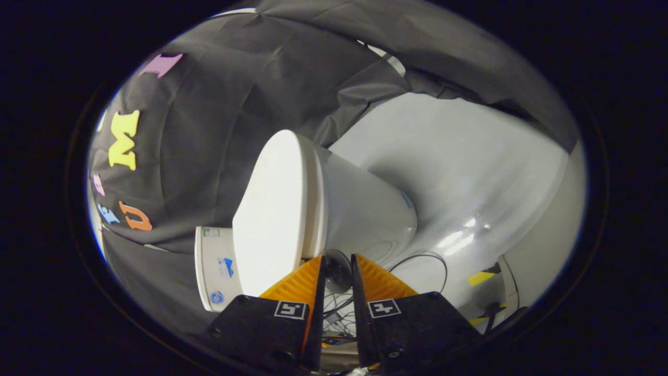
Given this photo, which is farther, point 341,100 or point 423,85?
point 341,100

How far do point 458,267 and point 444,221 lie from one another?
16.9 centimetres

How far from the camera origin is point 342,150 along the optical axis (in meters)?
0.88

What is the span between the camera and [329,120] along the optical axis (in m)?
0.94

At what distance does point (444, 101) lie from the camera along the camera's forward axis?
1.549 feet

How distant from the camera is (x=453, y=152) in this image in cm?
43.9

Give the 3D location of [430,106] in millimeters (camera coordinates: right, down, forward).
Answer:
(376, -394, 524)

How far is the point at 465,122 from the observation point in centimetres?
40.4

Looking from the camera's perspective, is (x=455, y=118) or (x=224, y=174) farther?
(x=224, y=174)

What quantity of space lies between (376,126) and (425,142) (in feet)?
0.94

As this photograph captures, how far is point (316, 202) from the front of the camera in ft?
0.61

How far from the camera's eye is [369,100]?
746 mm

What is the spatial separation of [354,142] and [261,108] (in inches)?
21.06

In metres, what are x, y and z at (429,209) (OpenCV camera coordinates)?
(0.281, 0.068, 0.467)

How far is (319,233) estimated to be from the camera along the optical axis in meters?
0.18

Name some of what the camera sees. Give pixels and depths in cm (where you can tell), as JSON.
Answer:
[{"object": "bowl", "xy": [365, 209]}, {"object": "floor", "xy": [470, 172], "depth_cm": 38.2}]

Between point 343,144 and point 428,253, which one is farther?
point 343,144

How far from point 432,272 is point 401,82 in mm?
905
